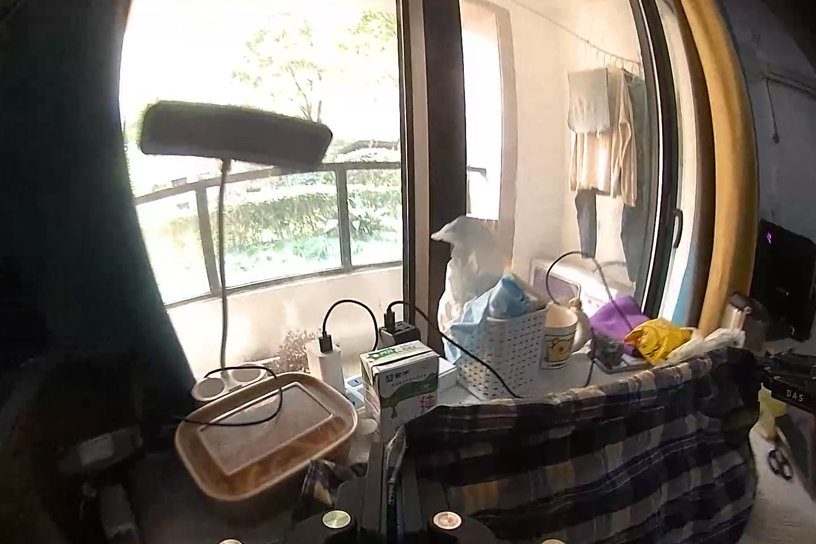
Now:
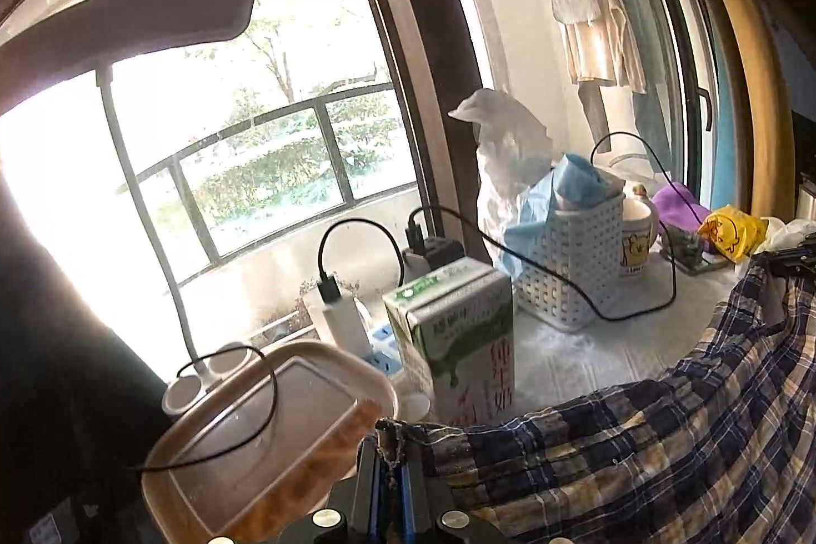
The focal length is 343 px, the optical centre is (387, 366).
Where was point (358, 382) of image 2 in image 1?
[334, 406]
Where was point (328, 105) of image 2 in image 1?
[348, 170]
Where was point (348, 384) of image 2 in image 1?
[327, 405]
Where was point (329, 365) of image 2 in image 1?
[317, 391]
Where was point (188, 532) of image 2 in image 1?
[206, 467]
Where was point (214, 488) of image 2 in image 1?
[230, 448]
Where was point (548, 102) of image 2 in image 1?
[547, 203]
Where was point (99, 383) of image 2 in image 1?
[158, 362]
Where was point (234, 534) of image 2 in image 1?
[240, 476]
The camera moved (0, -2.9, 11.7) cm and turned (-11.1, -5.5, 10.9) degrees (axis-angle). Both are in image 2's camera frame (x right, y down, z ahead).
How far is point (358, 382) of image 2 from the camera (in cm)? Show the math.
Match in image 1: (334, 406)
Lens distortion: small
With the camera's turn undone = (334, 406) rotated by (11.1, 5.5, -10.9) degrees = (370, 346)
Shift in y = 346 - 382 = -36 px
Pixels from centre = 346 - 366 = -20 px
Depth = (focal length * move down - pixels from centre * move ahead) / shift = (343 * (-2.9) - (-20) * 11.7) / (-36) = (-994.7 - (-234)) / (-36) = -760.7 / (-36) = 21.1 cm
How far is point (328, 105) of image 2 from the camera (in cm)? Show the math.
Match in image 1: (348, 170)
Lens distortion: too large to triangulate
Estimated depth ~ 131.9 cm
